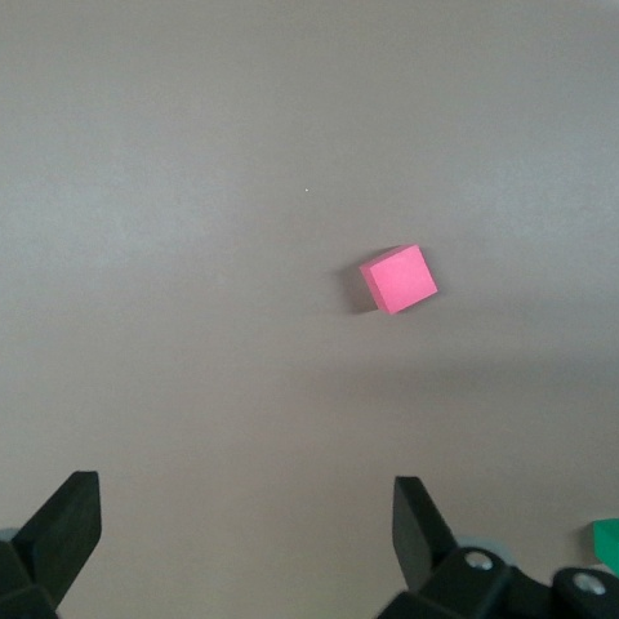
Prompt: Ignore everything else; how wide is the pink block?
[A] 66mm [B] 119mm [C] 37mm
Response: [A]

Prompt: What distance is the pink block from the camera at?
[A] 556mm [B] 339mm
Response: [A]

